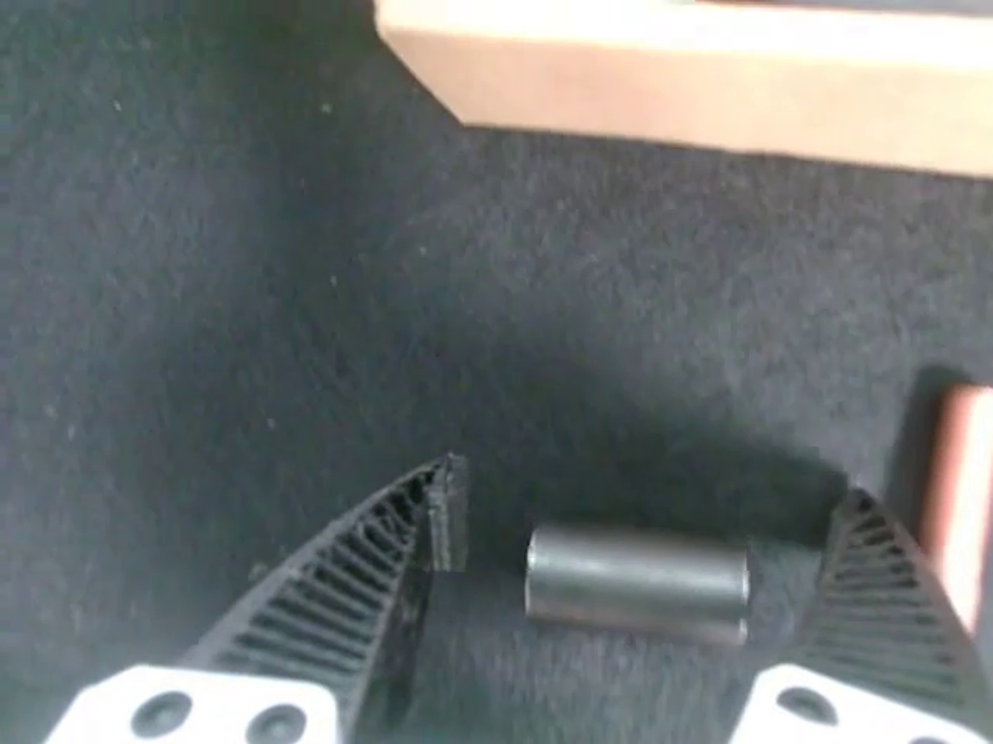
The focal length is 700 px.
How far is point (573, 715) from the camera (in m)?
0.140
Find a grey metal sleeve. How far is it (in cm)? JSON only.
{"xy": [632, 580], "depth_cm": 12.9}
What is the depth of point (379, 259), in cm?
15.8
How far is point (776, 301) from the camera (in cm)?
13.7
